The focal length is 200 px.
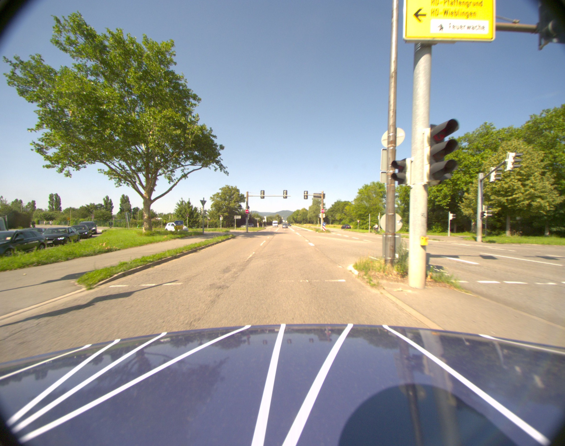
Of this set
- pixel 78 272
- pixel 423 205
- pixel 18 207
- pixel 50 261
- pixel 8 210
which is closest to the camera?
pixel 423 205

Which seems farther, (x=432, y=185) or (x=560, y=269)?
(x=560, y=269)

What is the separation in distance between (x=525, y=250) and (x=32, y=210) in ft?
255

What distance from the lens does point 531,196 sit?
695 inches

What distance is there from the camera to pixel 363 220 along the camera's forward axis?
55062mm

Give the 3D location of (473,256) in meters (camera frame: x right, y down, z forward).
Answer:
(9.92, 1.62, 10.35)

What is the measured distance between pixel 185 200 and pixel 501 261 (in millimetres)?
52378

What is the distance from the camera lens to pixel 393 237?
18.2ft

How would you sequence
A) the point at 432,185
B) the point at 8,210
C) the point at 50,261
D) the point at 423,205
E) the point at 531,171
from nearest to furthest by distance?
the point at 432,185, the point at 423,205, the point at 50,261, the point at 531,171, the point at 8,210

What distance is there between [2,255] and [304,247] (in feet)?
46.3

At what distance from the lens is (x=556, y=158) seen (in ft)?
70.5

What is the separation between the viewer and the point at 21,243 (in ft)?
31.8

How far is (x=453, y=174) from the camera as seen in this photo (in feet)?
12.3

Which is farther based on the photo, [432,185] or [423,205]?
[423,205]

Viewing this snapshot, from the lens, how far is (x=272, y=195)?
31978 millimetres

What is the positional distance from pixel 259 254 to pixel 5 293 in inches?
309

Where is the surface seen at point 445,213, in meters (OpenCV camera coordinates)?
(29.49, -2.05, 36.24)

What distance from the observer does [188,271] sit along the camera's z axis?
276 inches

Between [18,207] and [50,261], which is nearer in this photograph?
[50,261]

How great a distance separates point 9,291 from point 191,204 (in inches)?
1854

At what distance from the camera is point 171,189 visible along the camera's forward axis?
64.3 feet

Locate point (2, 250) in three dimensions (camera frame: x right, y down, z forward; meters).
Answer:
(-12.42, 1.13, 8.77)

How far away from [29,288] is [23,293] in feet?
1.79
